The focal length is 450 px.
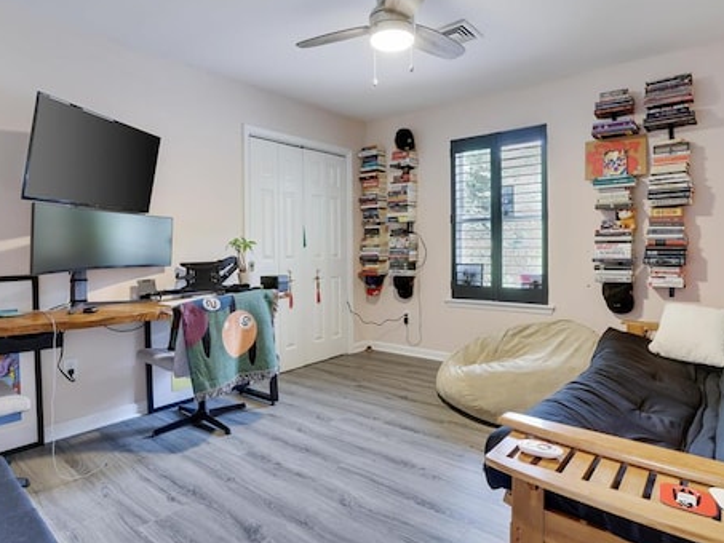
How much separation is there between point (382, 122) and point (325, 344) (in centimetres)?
238

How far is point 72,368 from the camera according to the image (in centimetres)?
277

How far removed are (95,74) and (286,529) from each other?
280 cm

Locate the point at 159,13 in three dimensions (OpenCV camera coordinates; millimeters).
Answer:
(-1155, -1474, 2495)

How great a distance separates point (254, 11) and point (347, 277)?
2.78 meters

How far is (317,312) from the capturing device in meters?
4.44

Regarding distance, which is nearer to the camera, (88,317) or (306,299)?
(88,317)

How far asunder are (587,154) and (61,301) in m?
3.79

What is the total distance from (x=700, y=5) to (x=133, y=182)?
3479 millimetres

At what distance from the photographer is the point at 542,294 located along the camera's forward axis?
3816 mm

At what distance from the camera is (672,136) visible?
3.15 meters

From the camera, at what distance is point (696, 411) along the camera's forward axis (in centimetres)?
181

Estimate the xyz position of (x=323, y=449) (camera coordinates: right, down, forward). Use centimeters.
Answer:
(-21, 97, 255)

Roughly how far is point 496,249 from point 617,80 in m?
1.61

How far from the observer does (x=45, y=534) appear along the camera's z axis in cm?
104

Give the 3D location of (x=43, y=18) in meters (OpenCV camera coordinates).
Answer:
(-1.84, -1.47, 2.54)

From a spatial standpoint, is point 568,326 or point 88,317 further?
point 568,326

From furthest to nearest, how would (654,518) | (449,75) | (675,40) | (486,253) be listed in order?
(486,253) > (449,75) > (675,40) > (654,518)

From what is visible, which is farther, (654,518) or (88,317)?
(88,317)

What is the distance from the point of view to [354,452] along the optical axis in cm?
250

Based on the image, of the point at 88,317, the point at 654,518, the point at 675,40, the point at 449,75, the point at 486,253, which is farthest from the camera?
the point at 486,253

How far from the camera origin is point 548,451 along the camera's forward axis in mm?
1152

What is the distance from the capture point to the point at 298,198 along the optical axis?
417cm
